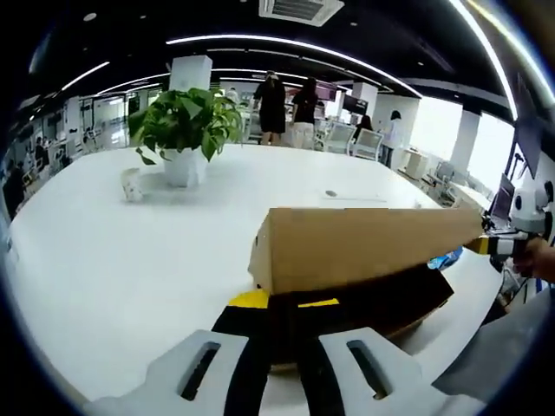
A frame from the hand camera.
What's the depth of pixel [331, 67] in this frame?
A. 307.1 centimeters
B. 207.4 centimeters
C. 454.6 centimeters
C
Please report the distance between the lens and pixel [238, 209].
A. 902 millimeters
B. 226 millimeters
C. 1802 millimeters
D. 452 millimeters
D
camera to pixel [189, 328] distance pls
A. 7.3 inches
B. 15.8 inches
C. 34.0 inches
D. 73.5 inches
A
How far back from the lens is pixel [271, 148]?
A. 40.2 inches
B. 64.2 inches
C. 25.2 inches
A
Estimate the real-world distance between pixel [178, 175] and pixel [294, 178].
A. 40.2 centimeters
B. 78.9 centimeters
A
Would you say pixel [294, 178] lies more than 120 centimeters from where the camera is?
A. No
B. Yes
A
